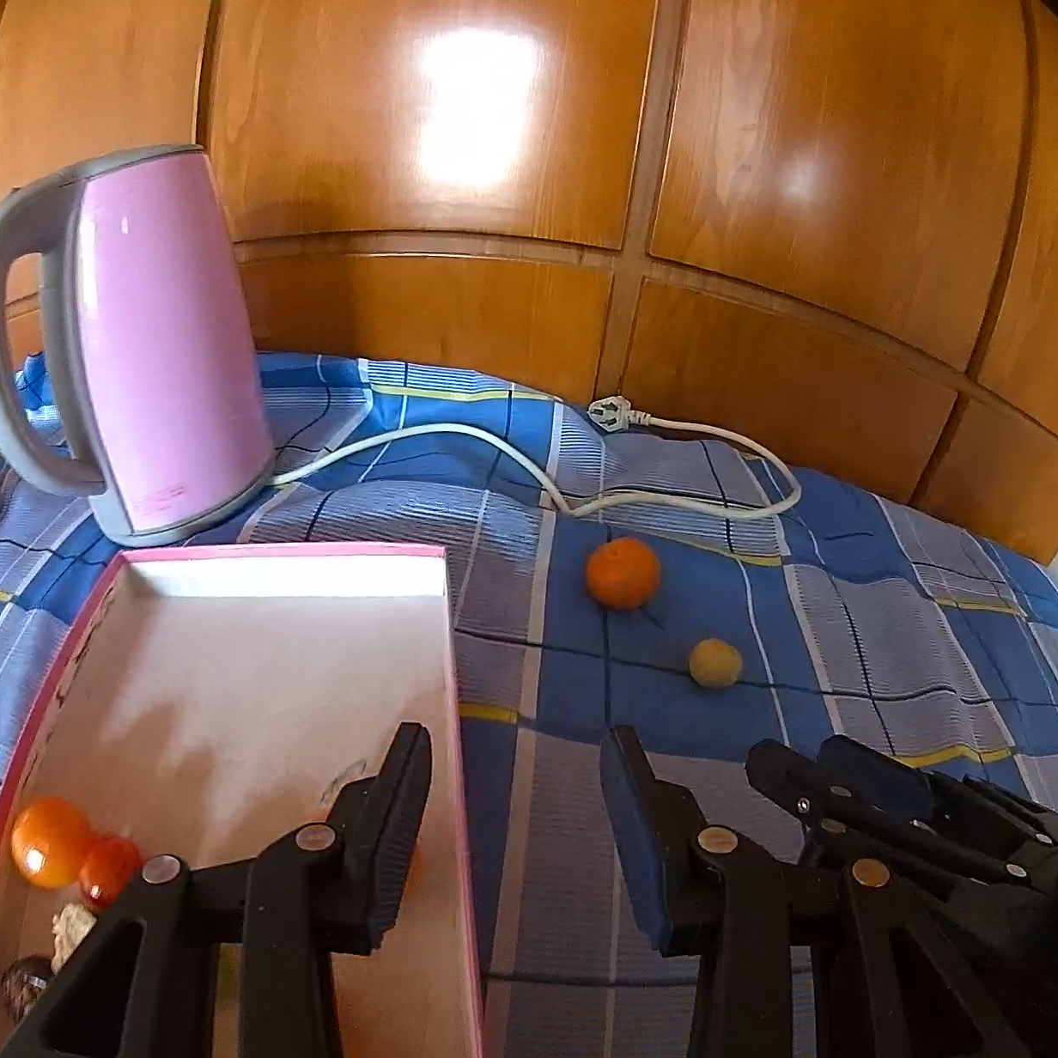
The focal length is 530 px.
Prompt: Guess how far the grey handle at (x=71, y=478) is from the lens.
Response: 0.211 m

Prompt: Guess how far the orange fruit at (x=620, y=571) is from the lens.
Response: 0.275 m

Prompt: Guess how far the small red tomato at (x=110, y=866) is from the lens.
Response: 0.124 m

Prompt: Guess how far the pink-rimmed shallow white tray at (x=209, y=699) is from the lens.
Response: 0.207 m

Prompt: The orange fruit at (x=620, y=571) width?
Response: 0.040 m

